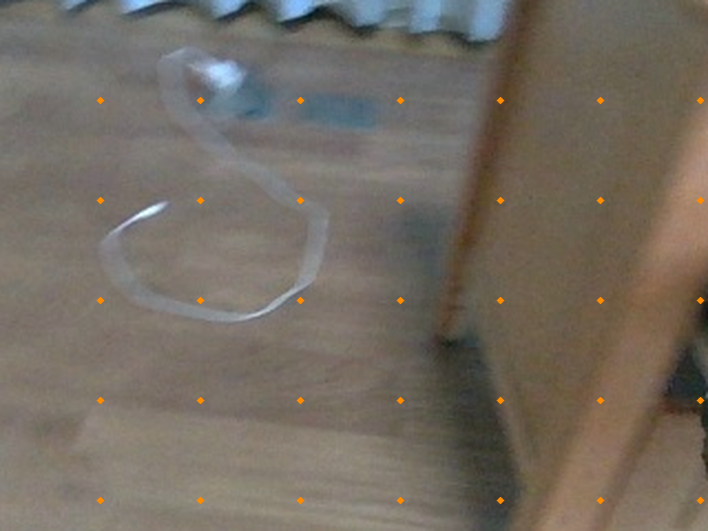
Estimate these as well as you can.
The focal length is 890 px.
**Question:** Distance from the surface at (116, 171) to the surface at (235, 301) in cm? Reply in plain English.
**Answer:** I get 33.3cm.

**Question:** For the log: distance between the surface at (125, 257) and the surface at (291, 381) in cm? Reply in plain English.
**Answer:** Looks like 28.0cm.

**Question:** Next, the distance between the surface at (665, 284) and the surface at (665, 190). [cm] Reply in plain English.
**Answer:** They're about 5.4cm apart.

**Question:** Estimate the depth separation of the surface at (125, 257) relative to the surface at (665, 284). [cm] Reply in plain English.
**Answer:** Close to 55.9cm.

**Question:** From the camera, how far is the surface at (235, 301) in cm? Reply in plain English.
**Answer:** Depth: 99.5cm.

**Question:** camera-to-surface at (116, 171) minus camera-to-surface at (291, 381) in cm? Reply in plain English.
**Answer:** It's 30.1cm deeper.

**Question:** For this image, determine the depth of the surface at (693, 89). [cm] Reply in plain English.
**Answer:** The depth is 42.6cm.

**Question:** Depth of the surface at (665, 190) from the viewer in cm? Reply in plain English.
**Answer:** About 44.9cm.

